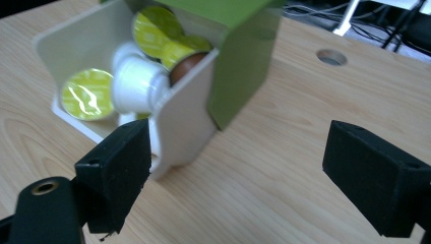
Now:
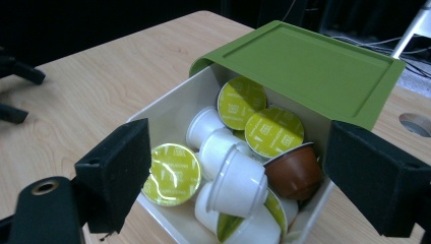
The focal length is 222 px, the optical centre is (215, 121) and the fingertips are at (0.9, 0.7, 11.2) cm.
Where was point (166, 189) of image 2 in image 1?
[88, 107]
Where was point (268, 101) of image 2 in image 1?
[183, 30]
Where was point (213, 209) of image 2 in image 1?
[127, 110]
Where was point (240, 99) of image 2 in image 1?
[155, 28]
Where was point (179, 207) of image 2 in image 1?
[103, 121]
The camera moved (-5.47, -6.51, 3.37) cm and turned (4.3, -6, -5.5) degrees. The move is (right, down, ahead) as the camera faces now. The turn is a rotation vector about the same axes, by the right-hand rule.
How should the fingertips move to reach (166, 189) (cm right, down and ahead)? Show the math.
Match in image 1: (88, 107)
Lens distortion: small
With the camera's turn undone = (88, 107) rotated by (-4.3, 6, 5.5) degrees = (119, 114)
Shift in y = 114 - 189 = -75 px
Pixels from centre = 114 - 121 = -7 px
Depth = (focal length * move down - pixels from centre * move ahead) / shift = (222 * (-6.51) - (-7) * 3.37) / (-75) = (-1445.22 - (-23.59)) / (-75) = -1421.63 / (-75) = 19.0 cm
Right of the camera = (x - centre x) * depth / focal length = (166 - 215) * 19.0 / 222 = -4.2 cm
Down from the camera = (y - centre y) * depth / focal length = (189 - 121) * 19.0 / 222 = 5.8 cm
From the fingertips = (right, down, depth) - fingertips = (-4.2, 5.8, 19.0) - (0.9, 0.7, 11.2) = (-5.1, 5.1, 7.8) cm
Is that point where the fingertips would close? no
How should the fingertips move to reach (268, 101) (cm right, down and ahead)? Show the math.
Match in image 1: (183, 30)
Lens distortion: small
With the camera's turn undone = (183, 30) rotated by (-4.3, 6, 5.5) degrees = (215, 48)
Shift in x = 215 - 268 = -53 px
Pixels from centre = 215 - 215 = 0 px
Depth = (focal length * move right - pixels from centre * move ahead) / shift = (222 * (-5.47) - 0 * 3.37) / (-53) = (-1214.34 - 0) / (-53) = -1214.34 / (-53) = 22.9 cm
Right of the camera = (x - centre x) * depth / focal length = (268 - 215) * 22.9 / 222 = 5.5 cm
Down from the camera = (y - centre y) * depth / focal length = (101 - 121) * 22.9 / 222 = -2.1 cm
From the fingertips = (right, down, depth) - fingertips = (5.5, -2.1, 22.9) - (0.9, 0.7, 11.2) = (4.6, -2.8, 11.7) cm
Is that point where the fingertips would close? no
